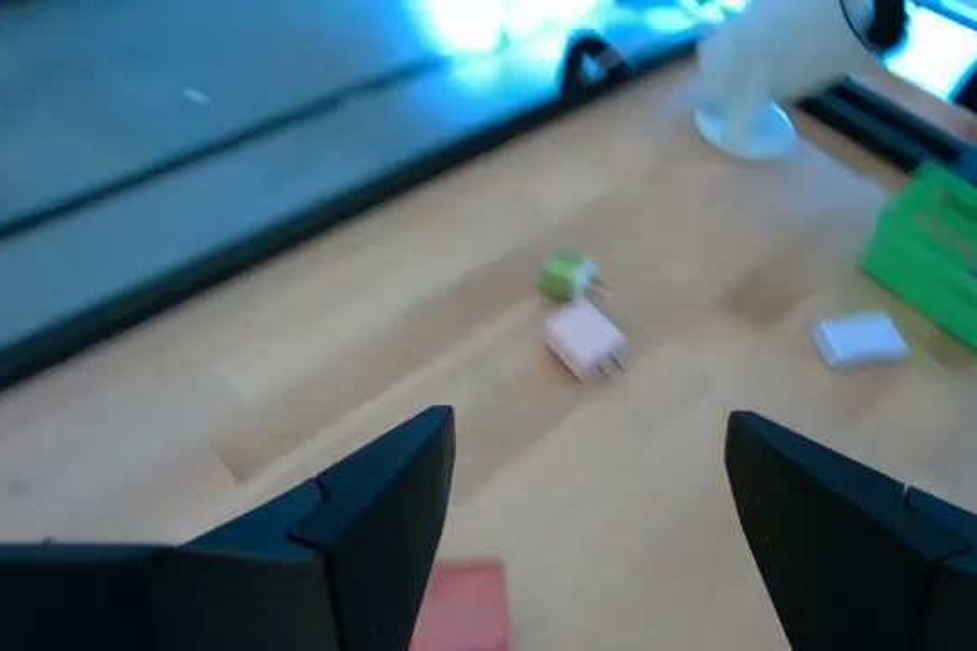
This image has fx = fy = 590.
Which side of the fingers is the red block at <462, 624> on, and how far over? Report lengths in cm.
4.4 cm left.

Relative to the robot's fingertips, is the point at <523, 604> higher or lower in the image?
Lower.

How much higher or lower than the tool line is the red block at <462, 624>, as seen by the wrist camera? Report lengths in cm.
16.5 cm down.

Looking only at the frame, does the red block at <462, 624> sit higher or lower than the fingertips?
Lower.

